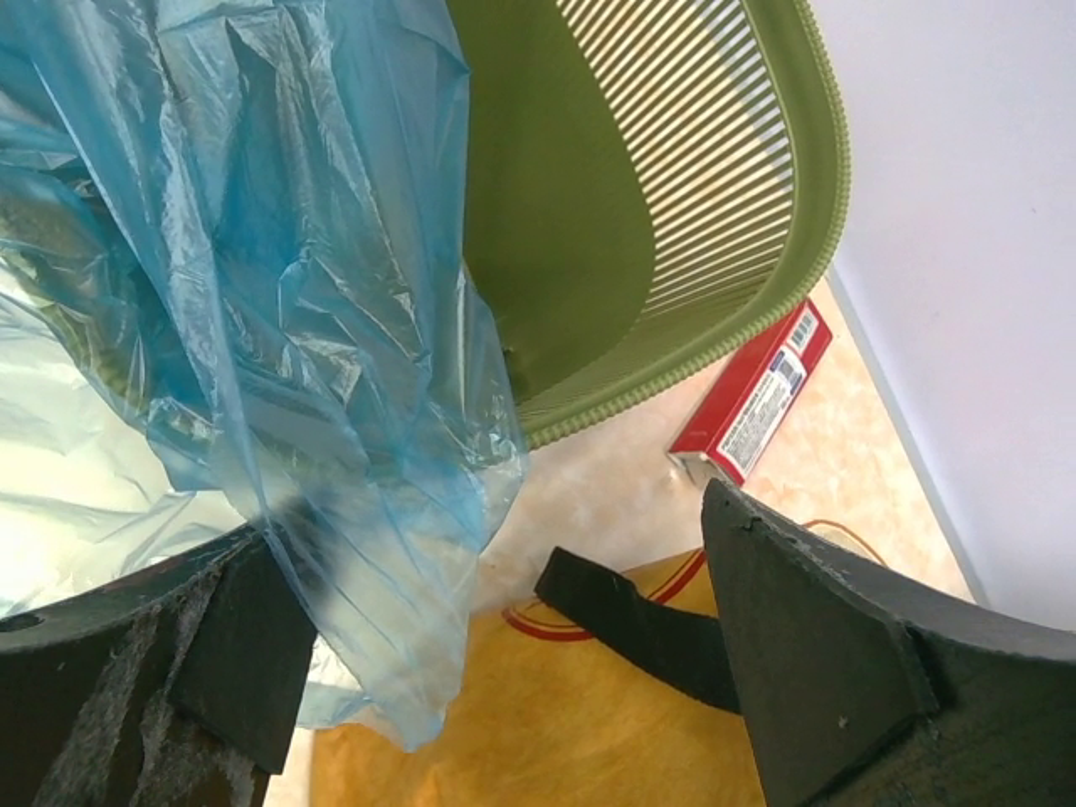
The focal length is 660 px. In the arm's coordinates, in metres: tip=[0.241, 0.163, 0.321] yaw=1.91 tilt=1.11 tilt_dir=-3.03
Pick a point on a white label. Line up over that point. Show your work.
White label: at (779, 385)
Going straight down, the gripper lands at: (324, 519)
Gap right in the image: about 0.340 m
Gap up in the image: about 0.112 m
Image right, in the arm's axes = (cos(yaw), sin(yaw)) = (cos(1.91), sin(1.91)) = (-0.333, 0.943)
Image up, in the arm's axes = (-sin(yaw), cos(yaw)) = (-0.943, -0.333)
Move = gap right * image right + gap up * image up = 0.340 * (-0.333, 0.943) + 0.112 * (-0.943, -0.333) = (-0.219, 0.283) m
Target = tip + move = (0.241, 0.163) + (-0.219, 0.283) = (0.022, 0.446) m
Distance to move = sqrt((-0.219)^2 + 0.283^2) = 0.358 m
Lined up before the move (within 0.02 m)? 0.358 >= 0.02, so no
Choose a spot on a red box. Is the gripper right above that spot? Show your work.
Red box: at (727, 436)
Going straight down, the gripper lands at: (324, 519)
Gap right in the image: about 0.282 m
Gap up in the image: about 0.067 m
Image right, in the arm's axes = (cos(yaw), sin(yaw)) = (cos(1.91), sin(1.91)) = (-0.333, 0.943)
Image up, in the arm's axes = (-sin(yaw), cos(yaw)) = (-0.943, -0.333)
Move = gap right * image right + gap up * image up = 0.282 * (-0.333, 0.943) + 0.067 * (-0.943, -0.333) = (-0.157, 0.244) m
Target = tip + move = (0.241, 0.163) + (-0.157, 0.244) = (0.084, 0.407) m
Distance to move = sqrt((-0.157)^2 + 0.244^2) = 0.290 m
Lined up (within 0.02 m)? 0.290 >= 0.02, so no
